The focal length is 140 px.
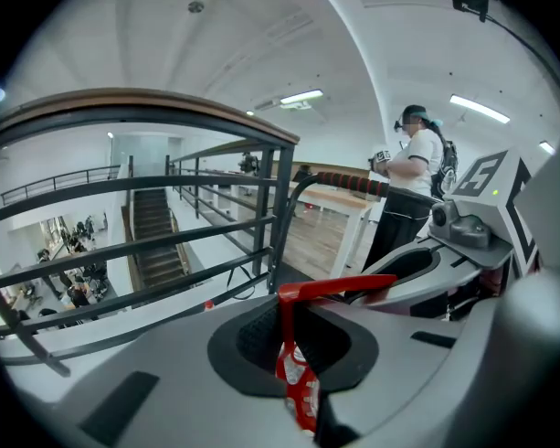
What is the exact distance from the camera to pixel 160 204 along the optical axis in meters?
4.136

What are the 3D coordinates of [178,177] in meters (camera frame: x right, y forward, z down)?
(-0.288, 0.335, -0.130)

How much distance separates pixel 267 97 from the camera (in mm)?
3561

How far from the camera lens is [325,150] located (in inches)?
161.84

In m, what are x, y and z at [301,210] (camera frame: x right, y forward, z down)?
(0.596, 3.721, -0.362)

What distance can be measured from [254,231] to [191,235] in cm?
47.9

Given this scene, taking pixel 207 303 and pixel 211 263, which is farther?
pixel 211 263

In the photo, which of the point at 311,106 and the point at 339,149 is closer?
the point at 311,106

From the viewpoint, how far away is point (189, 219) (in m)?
2.123

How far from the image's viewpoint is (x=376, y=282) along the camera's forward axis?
95 mm

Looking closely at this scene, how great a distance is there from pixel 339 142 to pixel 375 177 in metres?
1.576

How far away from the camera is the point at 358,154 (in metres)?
3.485

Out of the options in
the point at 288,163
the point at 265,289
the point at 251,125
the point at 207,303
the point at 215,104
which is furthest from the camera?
the point at 265,289

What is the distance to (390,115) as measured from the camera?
8.267 ft

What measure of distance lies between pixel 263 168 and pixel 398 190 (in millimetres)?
638

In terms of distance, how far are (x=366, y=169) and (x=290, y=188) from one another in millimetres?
3813

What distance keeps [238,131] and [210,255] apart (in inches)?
57.19

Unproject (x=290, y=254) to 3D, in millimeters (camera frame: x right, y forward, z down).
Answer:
(126, 1572, 354)

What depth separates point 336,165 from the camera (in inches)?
158.30

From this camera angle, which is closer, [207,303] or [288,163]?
[207,303]

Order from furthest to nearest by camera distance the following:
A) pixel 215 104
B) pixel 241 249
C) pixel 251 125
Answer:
1. pixel 241 249
2. pixel 251 125
3. pixel 215 104

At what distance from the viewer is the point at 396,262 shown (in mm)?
115

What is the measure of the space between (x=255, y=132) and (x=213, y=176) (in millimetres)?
223
